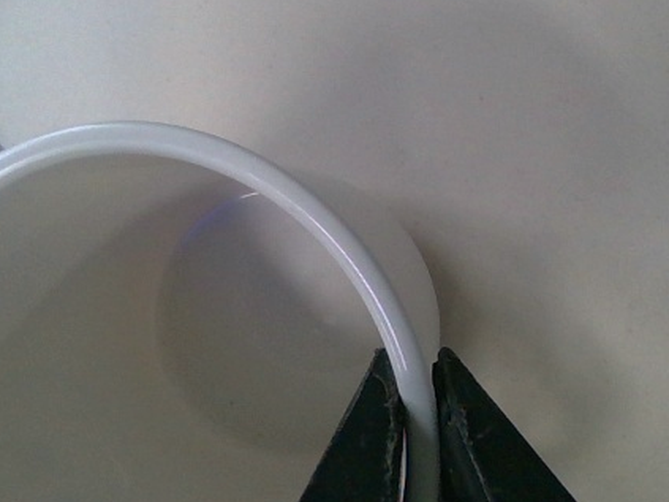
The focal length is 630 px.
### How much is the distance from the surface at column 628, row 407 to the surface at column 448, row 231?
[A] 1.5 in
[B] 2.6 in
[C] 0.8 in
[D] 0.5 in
B

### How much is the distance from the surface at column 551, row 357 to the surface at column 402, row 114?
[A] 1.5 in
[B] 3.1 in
B

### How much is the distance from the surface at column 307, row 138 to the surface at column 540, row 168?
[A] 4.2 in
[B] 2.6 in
B

